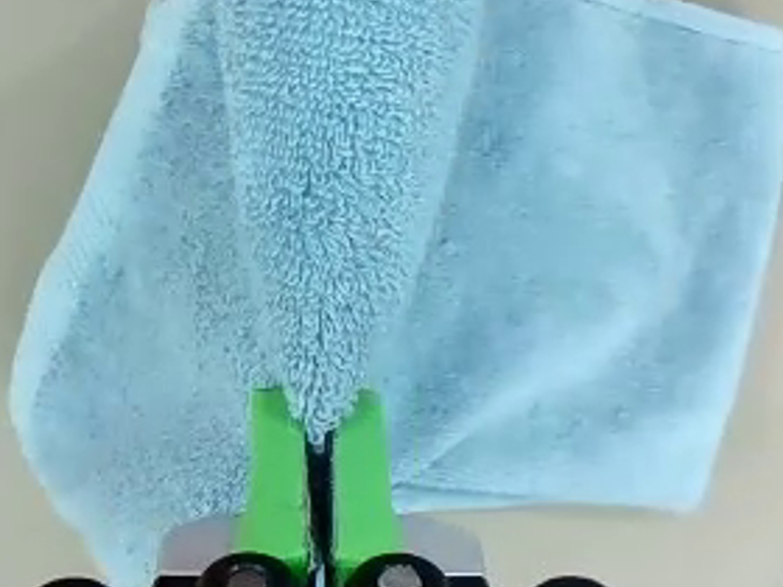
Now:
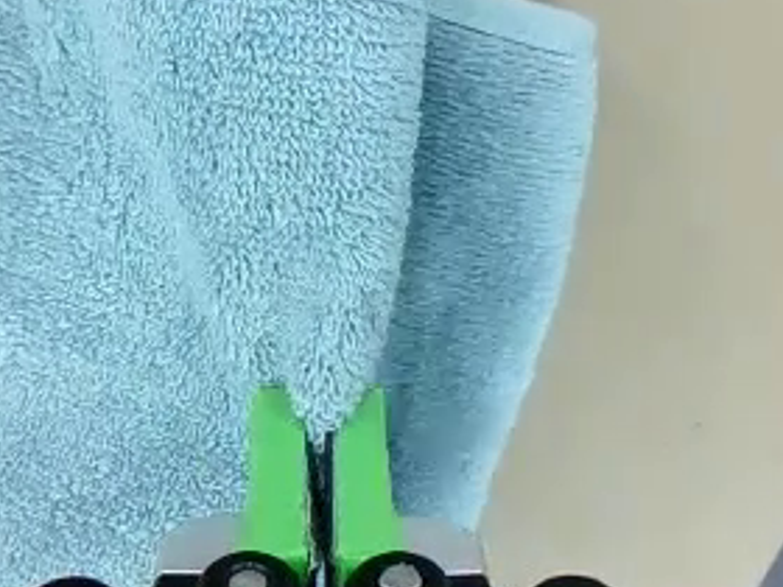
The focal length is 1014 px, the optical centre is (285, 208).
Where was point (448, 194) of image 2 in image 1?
[724, 138]
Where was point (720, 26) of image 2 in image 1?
out of view
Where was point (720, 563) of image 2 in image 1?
out of view
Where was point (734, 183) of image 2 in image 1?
out of view
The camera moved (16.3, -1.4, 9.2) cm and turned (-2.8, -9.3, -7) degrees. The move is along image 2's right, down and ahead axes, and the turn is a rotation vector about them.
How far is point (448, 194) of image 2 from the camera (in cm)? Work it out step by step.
Same point in image 1: (724, 138)
Lens distortion: too large to triangulate
Depth by eye ≈ 18.9 cm
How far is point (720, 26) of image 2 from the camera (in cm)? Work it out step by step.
Same point in image 1: out of view, so can't triangulate
Depth by eye ≈ 20.2 cm
